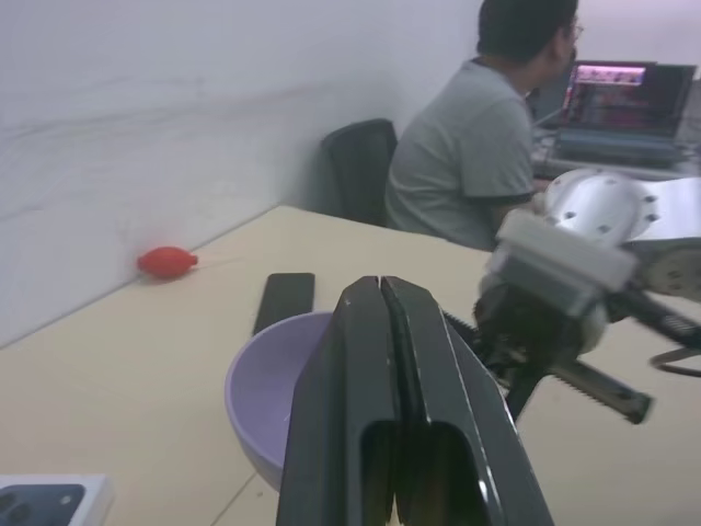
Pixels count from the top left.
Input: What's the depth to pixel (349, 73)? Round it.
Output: about 37 in
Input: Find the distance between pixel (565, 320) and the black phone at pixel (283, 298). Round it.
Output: about 18 in
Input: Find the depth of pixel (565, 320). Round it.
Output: about 7 in
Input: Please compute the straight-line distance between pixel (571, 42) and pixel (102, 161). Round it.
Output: about 41 in
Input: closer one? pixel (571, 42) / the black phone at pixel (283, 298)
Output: the black phone at pixel (283, 298)
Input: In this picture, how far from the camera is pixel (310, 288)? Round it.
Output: about 24 in
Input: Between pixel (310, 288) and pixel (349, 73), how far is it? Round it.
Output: about 22 in
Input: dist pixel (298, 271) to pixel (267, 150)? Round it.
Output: about 11 in
